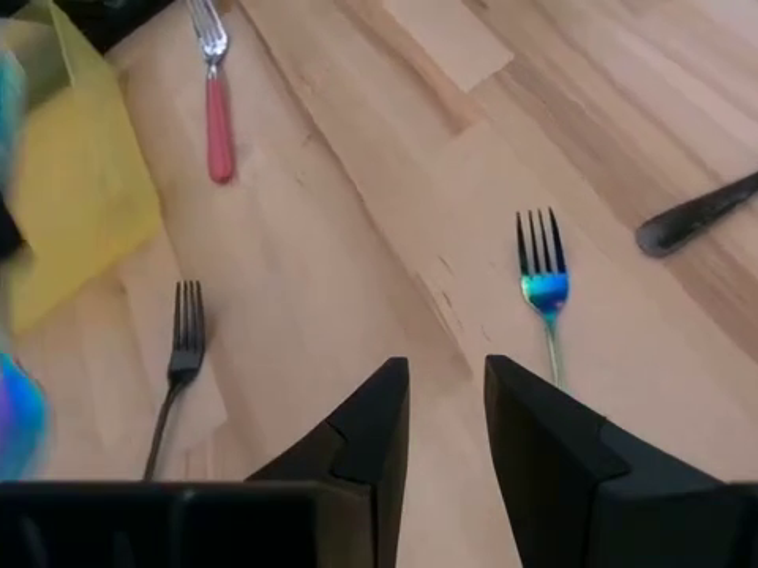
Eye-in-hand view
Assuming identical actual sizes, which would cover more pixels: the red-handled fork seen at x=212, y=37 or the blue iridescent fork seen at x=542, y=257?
The blue iridescent fork
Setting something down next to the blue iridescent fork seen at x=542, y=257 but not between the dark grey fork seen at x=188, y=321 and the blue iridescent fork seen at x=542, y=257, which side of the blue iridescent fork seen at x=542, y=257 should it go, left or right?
Right
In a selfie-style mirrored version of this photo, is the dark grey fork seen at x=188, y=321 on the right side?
Yes
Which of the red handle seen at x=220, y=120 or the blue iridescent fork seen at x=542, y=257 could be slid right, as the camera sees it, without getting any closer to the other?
The blue iridescent fork
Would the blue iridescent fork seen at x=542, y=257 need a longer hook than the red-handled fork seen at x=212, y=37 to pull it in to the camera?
No
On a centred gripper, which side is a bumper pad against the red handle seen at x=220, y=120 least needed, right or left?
Right
